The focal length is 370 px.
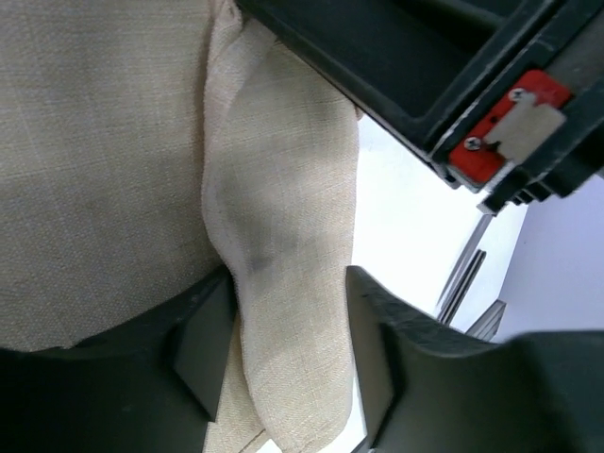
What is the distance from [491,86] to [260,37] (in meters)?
0.08

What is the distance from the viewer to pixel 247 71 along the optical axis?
11.8 centimetres

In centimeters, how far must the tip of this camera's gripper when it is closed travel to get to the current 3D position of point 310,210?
3.0

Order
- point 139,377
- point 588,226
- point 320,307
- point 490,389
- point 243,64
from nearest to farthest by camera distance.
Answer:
1. point 490,389
2. point 139,377
3. point 243,64
4. point 320,307
5. point 588,226

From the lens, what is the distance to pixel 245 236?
14.4 centimetres

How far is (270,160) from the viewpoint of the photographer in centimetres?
14.2

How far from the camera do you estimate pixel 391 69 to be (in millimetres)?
80

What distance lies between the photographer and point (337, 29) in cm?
8.8

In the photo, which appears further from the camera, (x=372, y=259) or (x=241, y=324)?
(x=372, y=259)

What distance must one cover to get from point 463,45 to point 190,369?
9.3 cm

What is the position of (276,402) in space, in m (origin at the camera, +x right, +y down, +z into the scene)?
(-0.014, 0.085, 0.183)

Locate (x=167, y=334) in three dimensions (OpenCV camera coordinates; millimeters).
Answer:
(-30, 22, 80)

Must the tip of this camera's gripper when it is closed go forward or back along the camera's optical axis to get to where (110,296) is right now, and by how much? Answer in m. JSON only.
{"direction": "back", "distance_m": 0.029}

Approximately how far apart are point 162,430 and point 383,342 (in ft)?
0.16

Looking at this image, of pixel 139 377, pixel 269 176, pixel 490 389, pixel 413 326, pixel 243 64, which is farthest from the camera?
pixel 269 176

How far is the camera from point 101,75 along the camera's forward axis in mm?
97

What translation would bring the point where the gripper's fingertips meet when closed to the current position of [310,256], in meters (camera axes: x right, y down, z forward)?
(0.009, -0.005, 0.021)

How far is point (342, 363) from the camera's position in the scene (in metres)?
0.21

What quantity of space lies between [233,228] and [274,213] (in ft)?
0.06

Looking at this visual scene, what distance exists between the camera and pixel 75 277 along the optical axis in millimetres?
110

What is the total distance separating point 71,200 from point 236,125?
0.06m

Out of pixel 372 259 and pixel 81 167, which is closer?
pixel 81 167

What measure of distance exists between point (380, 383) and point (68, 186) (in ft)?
0.31

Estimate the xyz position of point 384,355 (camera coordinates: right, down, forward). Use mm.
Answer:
(16, 24, 73)

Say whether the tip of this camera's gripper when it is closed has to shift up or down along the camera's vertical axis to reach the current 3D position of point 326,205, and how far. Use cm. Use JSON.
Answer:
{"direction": "up", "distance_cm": 2.8}

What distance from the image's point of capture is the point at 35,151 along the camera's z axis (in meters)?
0.09

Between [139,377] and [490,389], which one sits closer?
[490,389]
